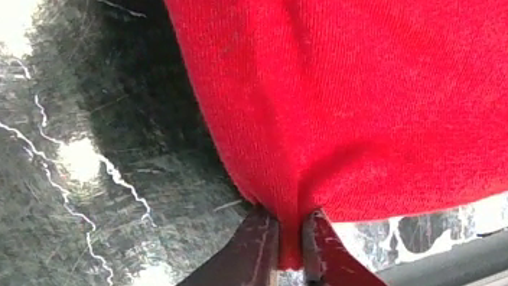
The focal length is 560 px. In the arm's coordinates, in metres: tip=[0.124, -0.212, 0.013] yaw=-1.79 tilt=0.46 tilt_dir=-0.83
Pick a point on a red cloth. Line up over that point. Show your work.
Red cloth: at (443, 3)
Where the gripper would land: (292, 222)
Gap right in the picture ≈ 0.033 m
Gap up in the picture ≈ 0.057 m
Picture right, in the arm's axes = (cos(yaw), sin(yaw)) = (cos(-1.79), sin(-1.79)) = (-0.217, -0.976)
Picture up, in the arm's axes = (-sin(yaw), cos(yaw)) = (0.976, -0.217)
Move = gap right · picture right + gap up · picture up = 0.033 · (-0.217, -0.976) + 0.057 · (0.976, -0.217) = (0.048, -0.045) m
Target = tip + move = (0.124, -0.212) + (0.048, -0.045) = (0.172, -0.257) m
Distance to move = √(0.048² + (-0.045)²) = 0.066 m
Lined up already (within 0.02 m)? 0.066 ≥ 0.02, so no
